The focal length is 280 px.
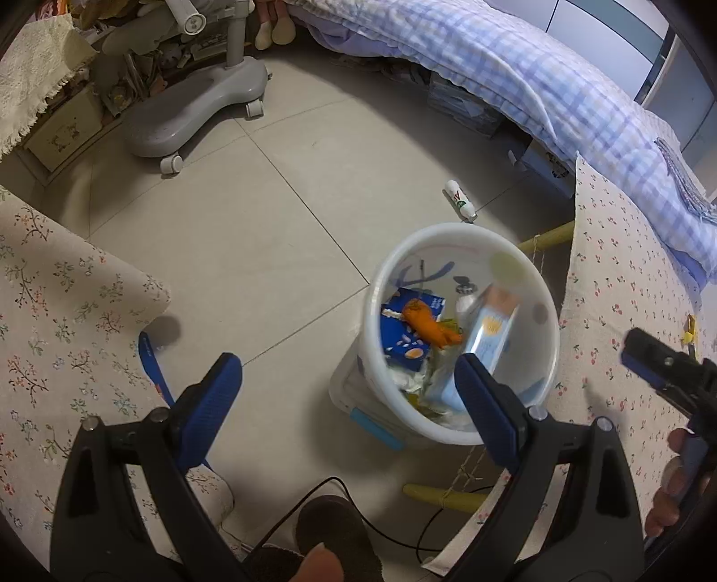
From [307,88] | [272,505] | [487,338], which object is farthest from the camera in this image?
[307,88]

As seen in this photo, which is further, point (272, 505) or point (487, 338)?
point (272, 505)

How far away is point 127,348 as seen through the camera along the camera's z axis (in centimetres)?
34.6

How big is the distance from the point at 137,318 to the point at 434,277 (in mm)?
446

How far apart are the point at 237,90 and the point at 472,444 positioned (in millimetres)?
998

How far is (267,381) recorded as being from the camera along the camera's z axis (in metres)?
0.454

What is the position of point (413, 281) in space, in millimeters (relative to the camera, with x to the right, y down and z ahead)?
(76, 0, 312)

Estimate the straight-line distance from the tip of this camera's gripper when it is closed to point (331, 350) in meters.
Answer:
0.367

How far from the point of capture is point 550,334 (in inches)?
7.89

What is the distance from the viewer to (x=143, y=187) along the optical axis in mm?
618

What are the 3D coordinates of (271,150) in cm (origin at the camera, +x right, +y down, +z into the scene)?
(-20.9, -36.3, 67.7)

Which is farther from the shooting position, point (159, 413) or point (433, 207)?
point (433, 207)

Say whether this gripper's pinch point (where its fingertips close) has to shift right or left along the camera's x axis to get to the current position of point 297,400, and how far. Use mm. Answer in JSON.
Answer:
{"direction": "left", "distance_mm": 88}

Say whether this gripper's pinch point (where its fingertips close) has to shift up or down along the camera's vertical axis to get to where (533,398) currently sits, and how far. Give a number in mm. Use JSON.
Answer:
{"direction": "down", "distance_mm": 63}

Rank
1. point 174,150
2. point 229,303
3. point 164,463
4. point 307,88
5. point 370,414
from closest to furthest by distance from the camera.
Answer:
point 164,463 → point 370,414 → point 229,303 → point 174,150 → point 307,88

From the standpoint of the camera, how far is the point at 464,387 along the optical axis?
0.099m

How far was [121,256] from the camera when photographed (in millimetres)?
529

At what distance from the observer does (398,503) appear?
37.9cm

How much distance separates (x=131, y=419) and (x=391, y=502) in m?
0.447

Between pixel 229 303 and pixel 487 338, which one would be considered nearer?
pixel 487 338

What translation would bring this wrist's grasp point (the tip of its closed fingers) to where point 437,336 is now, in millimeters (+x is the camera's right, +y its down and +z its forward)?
(82, 15, 110)

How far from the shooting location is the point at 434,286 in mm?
330

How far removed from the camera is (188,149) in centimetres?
67.8

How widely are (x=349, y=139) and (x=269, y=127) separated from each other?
25.3 centimetres

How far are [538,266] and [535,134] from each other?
1.073 feet

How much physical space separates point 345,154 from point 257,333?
0.503 metres

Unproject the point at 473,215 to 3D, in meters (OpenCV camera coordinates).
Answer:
(0.308, -0.163, 0.615)
